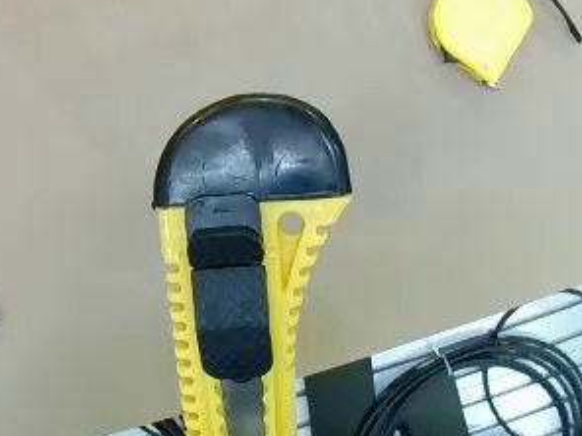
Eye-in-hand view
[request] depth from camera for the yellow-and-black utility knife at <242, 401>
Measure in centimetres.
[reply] 13.0cm
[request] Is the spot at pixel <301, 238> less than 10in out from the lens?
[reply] yes
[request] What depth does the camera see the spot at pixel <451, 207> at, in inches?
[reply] 17.8in
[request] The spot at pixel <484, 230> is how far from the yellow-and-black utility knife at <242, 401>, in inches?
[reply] 13.9in
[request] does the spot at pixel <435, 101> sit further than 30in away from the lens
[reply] no
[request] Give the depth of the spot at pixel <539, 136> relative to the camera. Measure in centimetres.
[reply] 44.7cm
